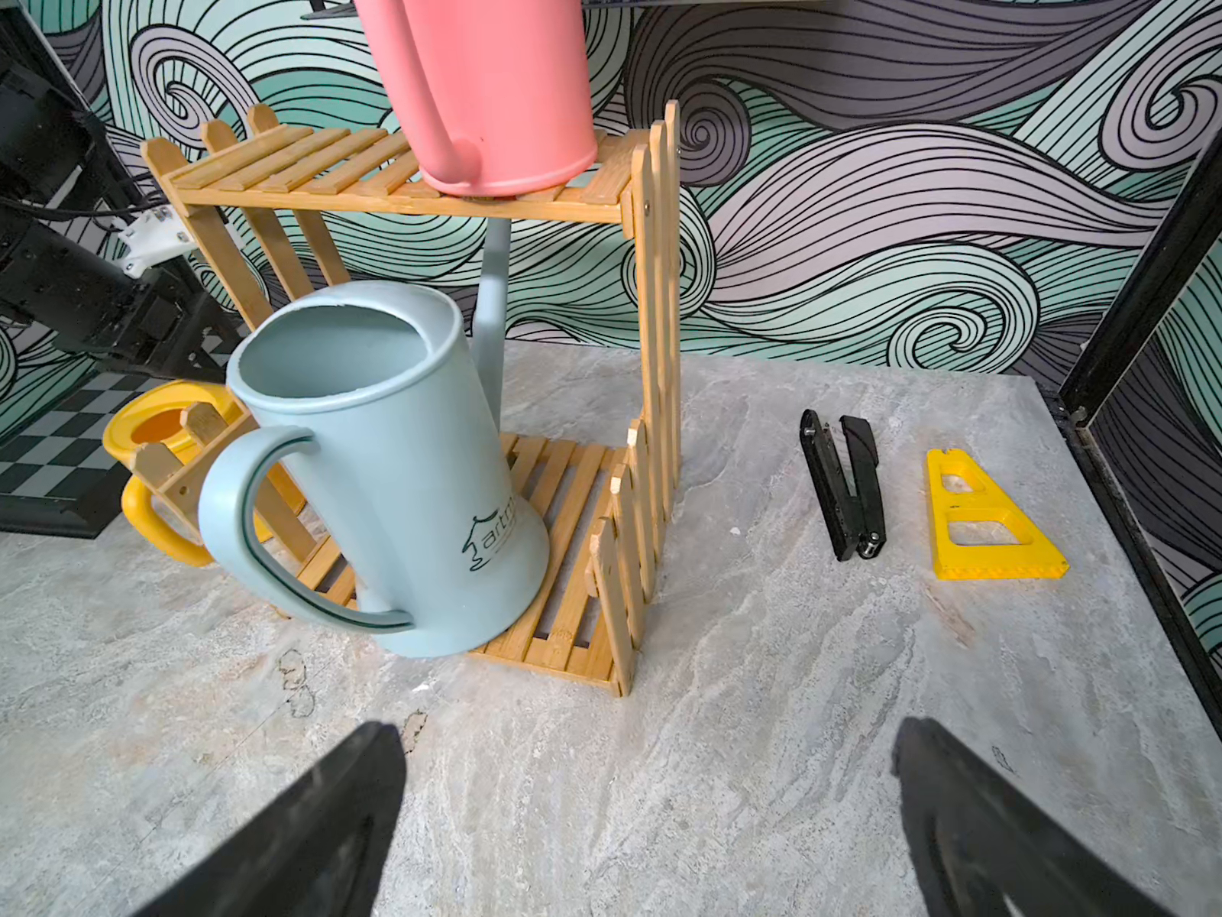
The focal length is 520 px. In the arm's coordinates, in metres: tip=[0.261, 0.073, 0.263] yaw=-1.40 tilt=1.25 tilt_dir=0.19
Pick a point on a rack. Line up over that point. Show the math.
Rack: at (399, 183)
Going straight down, the gripper lands: below the picture
Gap right in the picture ≈ -0.135 m
Gap up in the picture ≈ 0.265 m
Picture right, in the arm's axes = (cos(yaw), sin(yaw)) = (cos(-1.40), sin(-1.40)) = (0.170, -0.985)
Picture up, in the arm's axes = (-sin(yaw), cos(yaw)) = (0.985, 0.170)
Move = gap right × picture right + gap up × picture up = -0.135 × (0.170, -0.985) + 0.265 × (0.985, 0.170) = (0.238, 0.178) m
Target = tip + move = (0.261, 0.073) + (0.238, 0.178) = (0.499, 0.251) m
Length of the move = √(0.238² + 0.178²) = 0.297 m
Lined up before the move (within 0.02 m)? 0.297 ≥ 0.02, so no
